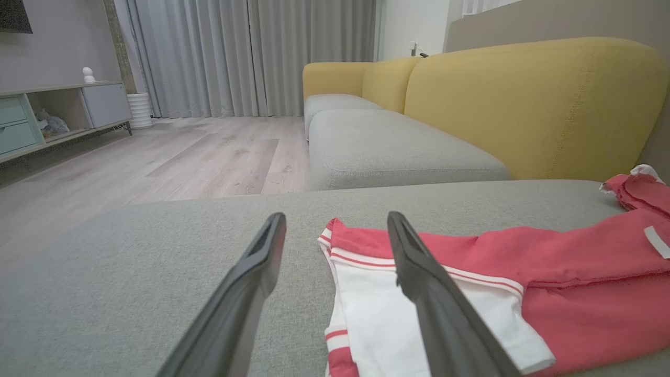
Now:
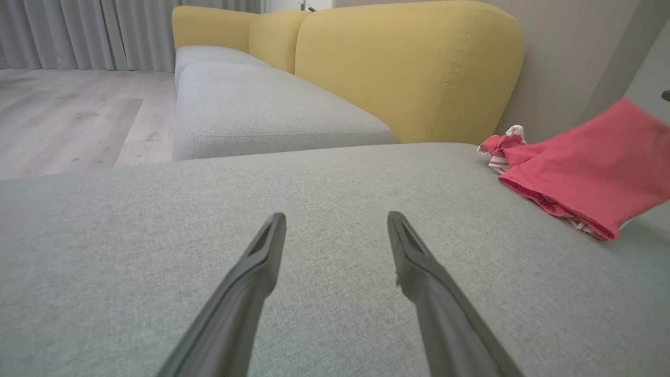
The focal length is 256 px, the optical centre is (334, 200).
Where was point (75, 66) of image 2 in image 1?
[233, 114]
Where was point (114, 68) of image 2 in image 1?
[258, 115]
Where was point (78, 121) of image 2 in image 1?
[237, 156]
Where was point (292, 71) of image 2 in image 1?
[402, 111]
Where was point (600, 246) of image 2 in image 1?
out of view
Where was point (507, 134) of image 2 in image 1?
[633, 173]
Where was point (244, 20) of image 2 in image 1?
[360, 69]
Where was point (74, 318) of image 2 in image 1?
[305, 272]
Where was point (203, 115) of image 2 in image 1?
[337, 155]
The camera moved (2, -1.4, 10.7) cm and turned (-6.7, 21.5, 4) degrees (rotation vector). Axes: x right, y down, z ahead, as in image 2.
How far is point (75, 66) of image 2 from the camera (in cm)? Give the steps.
Same point in image 1: (233, 114)
Lens distortion: too large to triangulate
Estimated depth ≈ 233.0 cm
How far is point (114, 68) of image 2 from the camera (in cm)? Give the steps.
Same point in image 1: (258, 115)
Lens distortion: too large to triangulate
Estimated depth ≈ 249.3 cm
